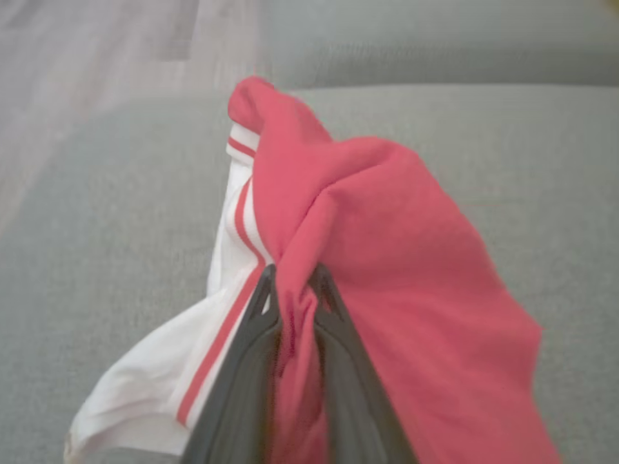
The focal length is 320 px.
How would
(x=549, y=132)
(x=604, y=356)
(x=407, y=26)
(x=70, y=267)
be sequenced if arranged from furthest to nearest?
(x=407, y=26)
(x=549, y=132)
(x=70, y=267)
(x=604, y=356)

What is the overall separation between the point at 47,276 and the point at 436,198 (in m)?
0.213

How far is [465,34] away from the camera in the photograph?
0.417 meters

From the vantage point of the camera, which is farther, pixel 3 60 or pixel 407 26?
pixel 3 60

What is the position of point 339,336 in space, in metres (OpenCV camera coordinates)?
(0.007, 0.024, 0.072)

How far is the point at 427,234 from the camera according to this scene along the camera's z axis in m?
0.121

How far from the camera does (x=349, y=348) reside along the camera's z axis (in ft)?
0.227

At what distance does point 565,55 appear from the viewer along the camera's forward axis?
43.9 cm

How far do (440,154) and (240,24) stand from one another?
3.831 feet

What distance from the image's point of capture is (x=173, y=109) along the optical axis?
0.871ft

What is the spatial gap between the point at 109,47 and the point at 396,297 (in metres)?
1.283

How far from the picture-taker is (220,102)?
0.887ft

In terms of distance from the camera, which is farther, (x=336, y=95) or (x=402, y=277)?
(x=336, y=95)

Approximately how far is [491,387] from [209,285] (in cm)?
13.3

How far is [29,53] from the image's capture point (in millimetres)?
976

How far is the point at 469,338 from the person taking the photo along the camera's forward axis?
0.391 feet

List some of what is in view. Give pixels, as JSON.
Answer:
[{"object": "red garment", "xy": [384, 245]}]

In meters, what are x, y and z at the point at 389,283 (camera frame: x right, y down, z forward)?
(0.031, 0.020, 0.122)
